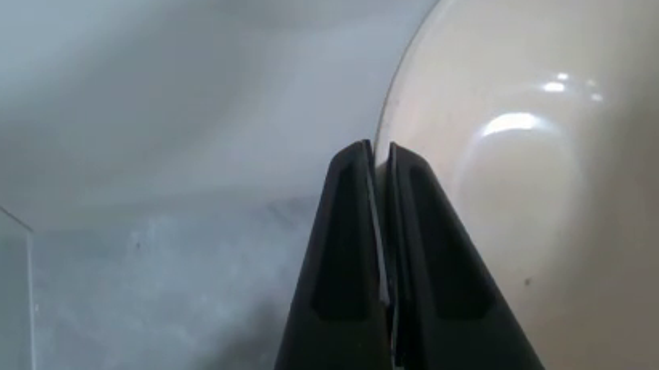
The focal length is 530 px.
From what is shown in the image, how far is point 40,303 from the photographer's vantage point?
68.3 cm

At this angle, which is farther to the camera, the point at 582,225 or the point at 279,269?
the point at 279,269

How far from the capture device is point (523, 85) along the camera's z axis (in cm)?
16.2

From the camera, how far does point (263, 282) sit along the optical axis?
762 millimetres

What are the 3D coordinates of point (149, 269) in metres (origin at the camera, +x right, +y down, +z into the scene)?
(-0.249, 0.118, 0.728)

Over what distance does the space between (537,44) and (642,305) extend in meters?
0.090

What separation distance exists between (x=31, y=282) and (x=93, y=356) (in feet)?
0.417

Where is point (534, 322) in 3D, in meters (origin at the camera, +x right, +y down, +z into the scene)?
(0.068, 0.046, 0.171)

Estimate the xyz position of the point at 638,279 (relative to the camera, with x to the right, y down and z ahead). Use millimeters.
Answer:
(101, 31, 168)

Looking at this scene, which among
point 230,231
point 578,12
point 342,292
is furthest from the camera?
point 230,231

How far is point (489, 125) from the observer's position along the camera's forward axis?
164 millimetres

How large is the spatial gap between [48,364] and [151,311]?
0.137m

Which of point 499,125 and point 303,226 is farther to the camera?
point 303,226

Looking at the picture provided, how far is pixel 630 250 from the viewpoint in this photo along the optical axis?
6.74 inches

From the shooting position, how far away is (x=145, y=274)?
72.5 cm

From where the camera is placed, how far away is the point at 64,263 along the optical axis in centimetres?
70.3

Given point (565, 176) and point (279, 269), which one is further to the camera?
point (279, 269)

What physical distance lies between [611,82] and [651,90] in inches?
0.50

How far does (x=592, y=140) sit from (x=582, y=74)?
0.076 feet

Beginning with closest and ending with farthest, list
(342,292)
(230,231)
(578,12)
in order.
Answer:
1. (342,292)
2. (578,12)
3. (230,231)

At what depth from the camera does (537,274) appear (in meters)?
0.174

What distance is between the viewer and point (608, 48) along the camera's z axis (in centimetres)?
15.8

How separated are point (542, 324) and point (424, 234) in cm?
10.6
